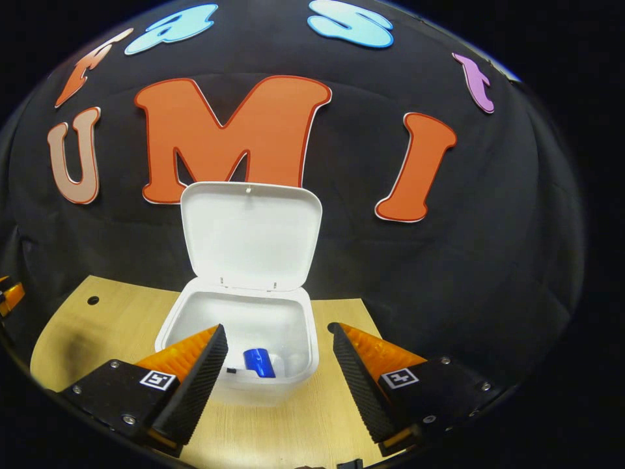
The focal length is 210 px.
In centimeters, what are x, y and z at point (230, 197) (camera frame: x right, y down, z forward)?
(-10.1, -5.4, 24.1)

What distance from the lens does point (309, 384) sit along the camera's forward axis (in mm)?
356

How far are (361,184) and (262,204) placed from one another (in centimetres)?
22.9

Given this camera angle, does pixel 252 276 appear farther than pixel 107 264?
No

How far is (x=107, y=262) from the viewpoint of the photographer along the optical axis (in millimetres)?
388

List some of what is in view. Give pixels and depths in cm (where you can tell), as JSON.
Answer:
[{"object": "white garbage bin", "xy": [198, 316], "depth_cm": 27.6}, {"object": "blue pop can", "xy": [258, 362]}]

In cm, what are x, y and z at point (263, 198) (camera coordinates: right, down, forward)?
(-6.0, -5.2, 25.4)

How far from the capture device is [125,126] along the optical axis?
8.33 inches

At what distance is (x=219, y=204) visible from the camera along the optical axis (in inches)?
9.55

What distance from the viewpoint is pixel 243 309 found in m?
0.329

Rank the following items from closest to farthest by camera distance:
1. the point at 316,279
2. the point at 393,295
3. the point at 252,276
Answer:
the point at 252,276 → the point at 316,279 → the point at 393,295

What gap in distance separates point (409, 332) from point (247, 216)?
73.5 cm

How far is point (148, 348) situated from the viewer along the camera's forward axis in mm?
314

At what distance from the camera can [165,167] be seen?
28.9 cm

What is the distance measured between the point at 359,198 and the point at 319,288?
0.318 m

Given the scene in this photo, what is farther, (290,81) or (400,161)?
(400,161)

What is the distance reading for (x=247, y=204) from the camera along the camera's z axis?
0.829 ft

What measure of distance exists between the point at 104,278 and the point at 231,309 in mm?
581
